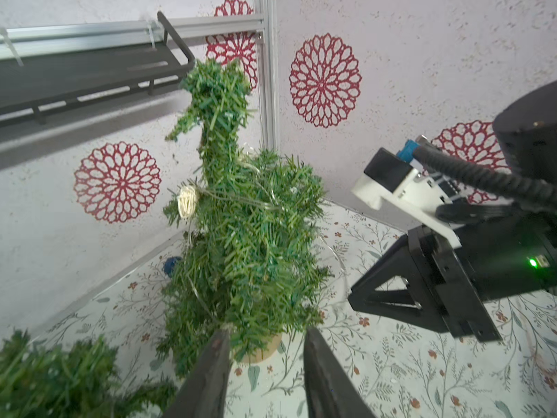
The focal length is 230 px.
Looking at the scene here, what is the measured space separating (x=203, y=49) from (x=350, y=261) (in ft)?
1.782

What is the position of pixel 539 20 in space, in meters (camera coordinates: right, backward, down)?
(0.389, -0.358, -0.263)

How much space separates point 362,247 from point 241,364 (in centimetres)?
34.2

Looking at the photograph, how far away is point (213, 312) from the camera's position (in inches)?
9.88

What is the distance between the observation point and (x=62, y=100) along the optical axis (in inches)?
11.03

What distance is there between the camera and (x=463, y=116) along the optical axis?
0.464m

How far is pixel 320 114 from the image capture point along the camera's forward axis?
0.666m

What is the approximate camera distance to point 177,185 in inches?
22.32

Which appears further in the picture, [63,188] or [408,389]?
[63,188]

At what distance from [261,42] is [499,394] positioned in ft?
2.627

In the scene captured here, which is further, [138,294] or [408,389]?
[138,294]

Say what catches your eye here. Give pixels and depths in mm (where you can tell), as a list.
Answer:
- string light [239,197]
- white wicker ball [187,200]: 247 mm

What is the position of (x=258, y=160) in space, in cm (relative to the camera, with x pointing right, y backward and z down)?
(-2.2, -24.8, -4.9)

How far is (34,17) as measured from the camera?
305 mm

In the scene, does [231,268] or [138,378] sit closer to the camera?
[231,268]

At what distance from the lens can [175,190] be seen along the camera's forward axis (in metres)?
0.569

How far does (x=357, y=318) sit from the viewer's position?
1.403 ft

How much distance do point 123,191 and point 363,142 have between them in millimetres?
582
